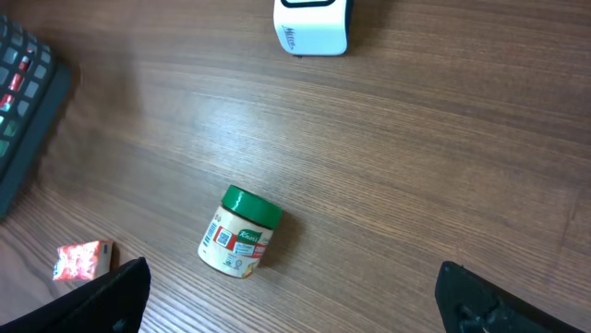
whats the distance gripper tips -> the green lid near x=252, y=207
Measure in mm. 209mm
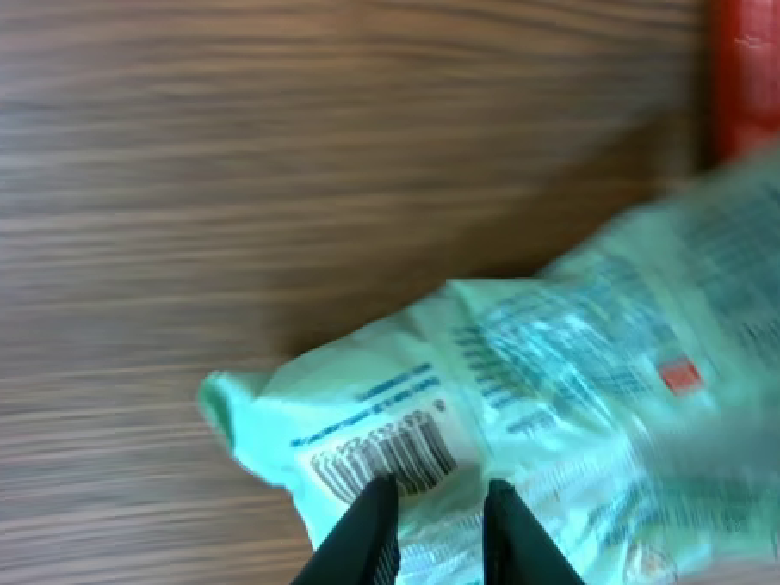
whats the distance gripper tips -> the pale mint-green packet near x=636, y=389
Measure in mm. 44mm
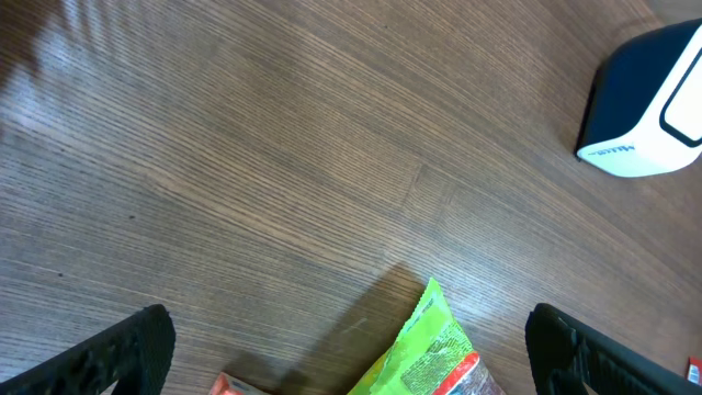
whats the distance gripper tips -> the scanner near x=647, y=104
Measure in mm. 326mm
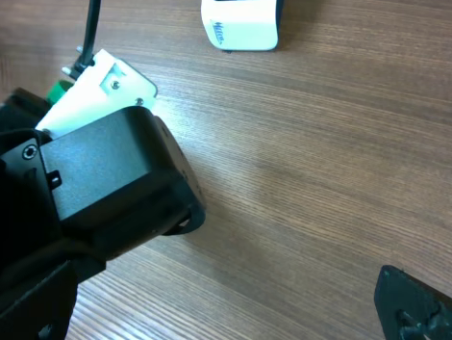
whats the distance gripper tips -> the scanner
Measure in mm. 328mm
